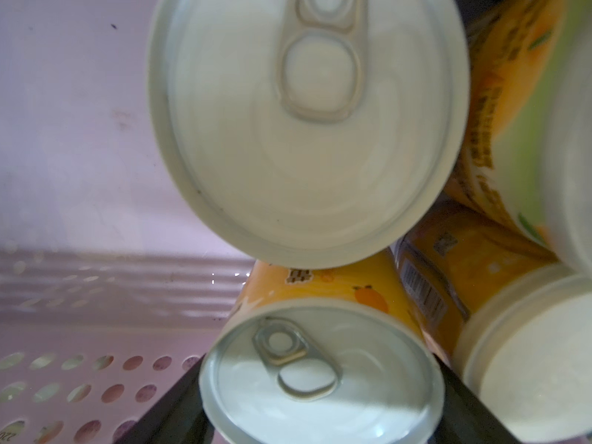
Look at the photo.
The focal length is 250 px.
depth of the orange can at column 321, row 384
I need it in centimeters. Number only.
7.1

The spot at column 516, row 243 from the orange can at column 321, row 384, distance? I need it in centimeters. Number only.
7.7

Is the distance from the camera to the spot at column 134, row 21 smaller than the distance from the camera to the spot at column 36, row 200? Reply YES or NO.
YES.

What's the depth to the spot at column 372, row 239? I need it in centimeters. Number only.
7.2

how far is it the spot at column 483, row 265 to the spot at column 372, row 239
I need it in centimeters. Number only.
4.5

Order the spot at column 43, row 103 and the spot at column 577, row 361 by distance to the camera: which is closest?
spot at column 577, row 361

Find the distance between the spot at column 134, row 21 and the spot at column 43, row 103. I need it in centimeters. Number only.
5.4

